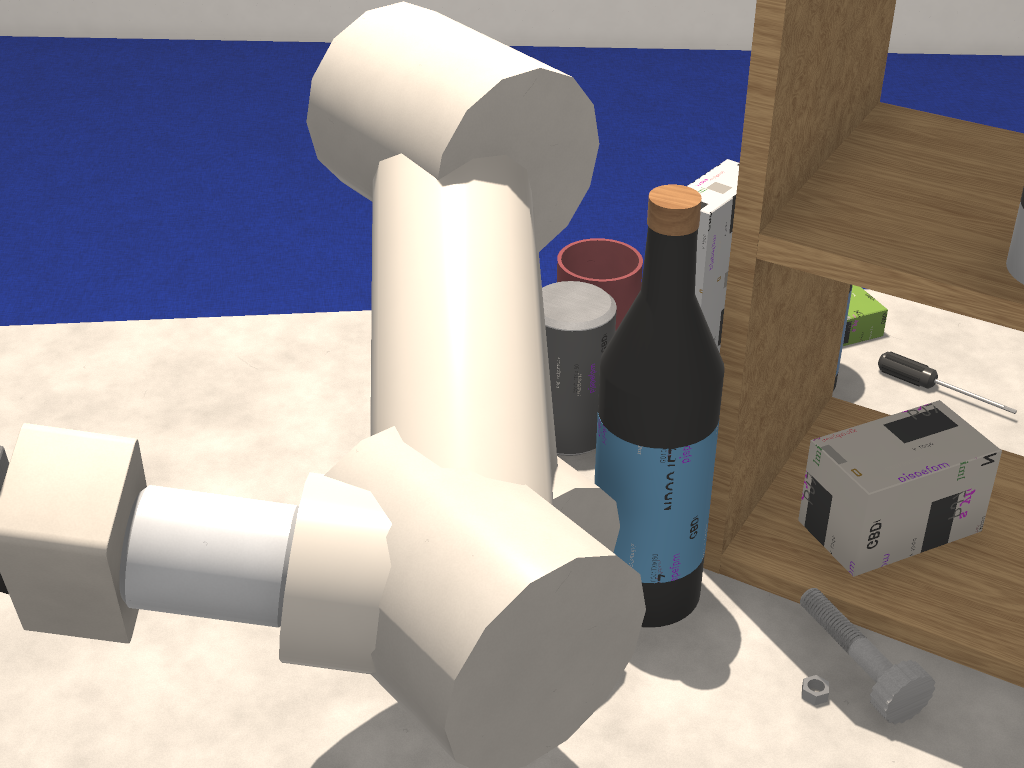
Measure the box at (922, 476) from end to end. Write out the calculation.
True size ≈ 14.4 cm
Edge pixels: (798, 520), (999, 449)
Size in pixels = √((999 - 798)² + (520 - 449)²) = 213 px
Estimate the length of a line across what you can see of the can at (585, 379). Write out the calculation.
True size ≈ 13.1 cm
Edge pixels: (577, 282), (592, 450)
Size in pixels = √((592 - 577)² + (450 - 282)²) = 169 px
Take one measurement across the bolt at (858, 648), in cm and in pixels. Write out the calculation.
True size ≈ 10.6 cm
Edge pixels: (804, 594), (920, 710)
Size in pixels = √((920 - 804)² + (710 - 594)²) = 164 px
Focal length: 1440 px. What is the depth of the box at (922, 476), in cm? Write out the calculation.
Depth = focal length × true size / size in pixels = 1440 × 14.4 / 213 = 97.4 cm
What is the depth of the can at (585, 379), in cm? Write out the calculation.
Depth = focal length × true size / size in pixels = 1440 × 13.1 / 169 = 111.6 cm
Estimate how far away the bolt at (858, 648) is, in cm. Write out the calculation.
Depth = focal length × true size / size in pixels = 1440 × 10.6 / 164 = 93.1 cm
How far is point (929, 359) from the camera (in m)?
1.220
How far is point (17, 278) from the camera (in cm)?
275.8
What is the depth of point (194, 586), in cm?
56.5
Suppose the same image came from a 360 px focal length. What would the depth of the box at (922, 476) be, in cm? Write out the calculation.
Depth = focal length × true size / size in pixels = 360 × 14.4 / 213 = 24.3 cm
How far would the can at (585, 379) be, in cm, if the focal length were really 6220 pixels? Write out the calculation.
Depth = focal length × true size / size in pixels = 6220 × 13.1 / 169 = 482.1 cm
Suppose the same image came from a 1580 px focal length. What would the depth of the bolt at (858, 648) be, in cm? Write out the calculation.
Depth = focal length × true size / size in pixels = 1580 × 10.6 / 164 = 102.1 cm
